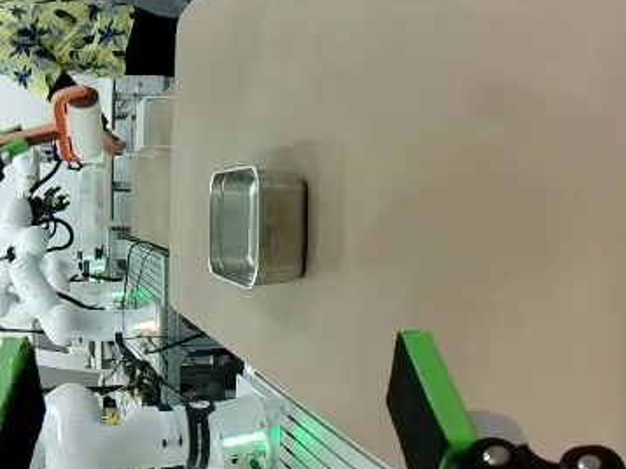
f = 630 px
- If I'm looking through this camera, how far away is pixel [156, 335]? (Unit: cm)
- approximately 217.8 centimetres
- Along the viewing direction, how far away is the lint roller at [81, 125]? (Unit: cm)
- approximately 79.4 centimetres
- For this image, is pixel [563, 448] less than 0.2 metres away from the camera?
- no
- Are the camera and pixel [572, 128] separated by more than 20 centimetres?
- yes
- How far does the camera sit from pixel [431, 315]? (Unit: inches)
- approximately 17.6 inches
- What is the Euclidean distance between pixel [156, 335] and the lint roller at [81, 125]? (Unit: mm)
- approximately 1492 millimetres
